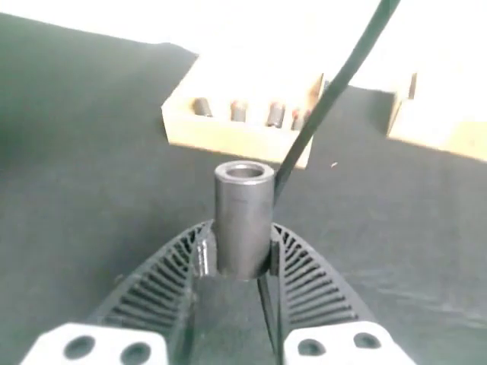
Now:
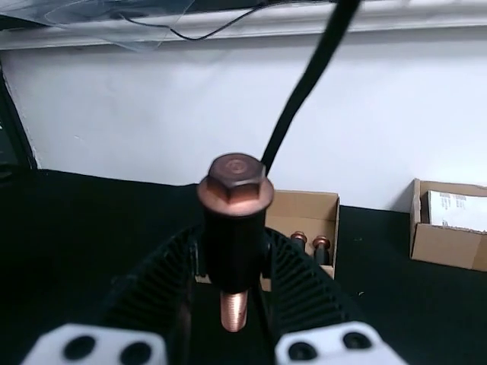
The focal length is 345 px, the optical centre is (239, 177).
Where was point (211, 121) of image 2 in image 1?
out of view
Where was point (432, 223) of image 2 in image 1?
[417, 101]
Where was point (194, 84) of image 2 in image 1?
out of view
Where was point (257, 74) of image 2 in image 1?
out of view
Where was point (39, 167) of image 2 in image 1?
out of view
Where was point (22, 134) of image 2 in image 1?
out of view
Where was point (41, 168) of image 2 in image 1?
out of view
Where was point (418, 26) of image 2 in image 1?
out of view
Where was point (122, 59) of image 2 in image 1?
out of view
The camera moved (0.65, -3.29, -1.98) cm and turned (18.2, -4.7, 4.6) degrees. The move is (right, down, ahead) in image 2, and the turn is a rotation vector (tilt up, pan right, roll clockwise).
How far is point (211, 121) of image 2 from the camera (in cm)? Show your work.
Match in image 1: out of view, so can't triangulate
Estimated depth ≈ 60.4 cm
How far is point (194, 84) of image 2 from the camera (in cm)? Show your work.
Match in image 1: out of view, so can't triangulate
Estimated depth ≈ 58.5 cm
